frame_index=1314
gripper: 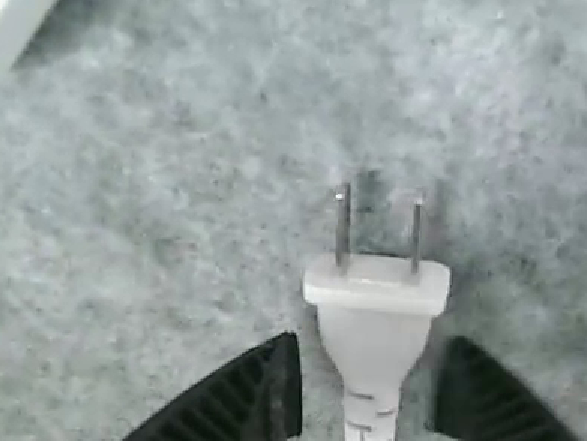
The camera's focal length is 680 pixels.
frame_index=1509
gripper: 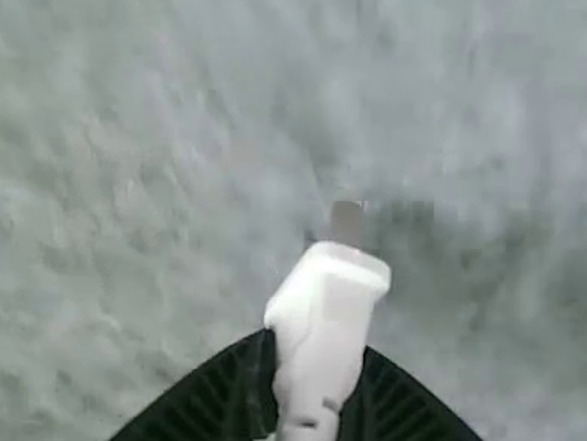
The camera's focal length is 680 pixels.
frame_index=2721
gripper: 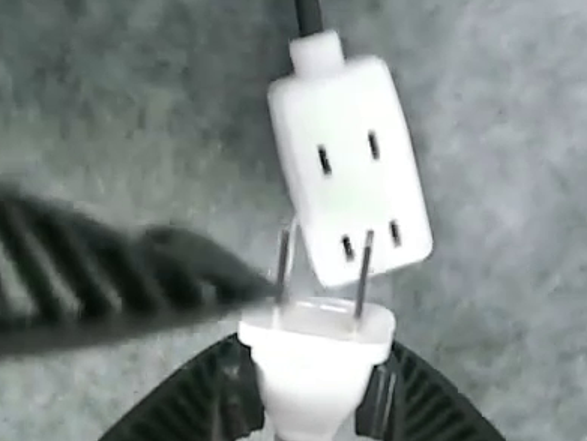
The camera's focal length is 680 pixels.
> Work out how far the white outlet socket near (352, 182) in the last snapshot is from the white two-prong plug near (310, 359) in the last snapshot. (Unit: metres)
0.060 m
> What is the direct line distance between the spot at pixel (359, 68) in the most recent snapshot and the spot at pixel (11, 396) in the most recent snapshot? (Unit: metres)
0.127 m
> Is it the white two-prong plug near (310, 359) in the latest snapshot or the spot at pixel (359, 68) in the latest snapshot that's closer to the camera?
the white two-prong plug near (310, 359) in the latest snapshot
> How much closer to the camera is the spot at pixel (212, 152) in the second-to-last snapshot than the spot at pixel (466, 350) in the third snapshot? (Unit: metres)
0.064 m
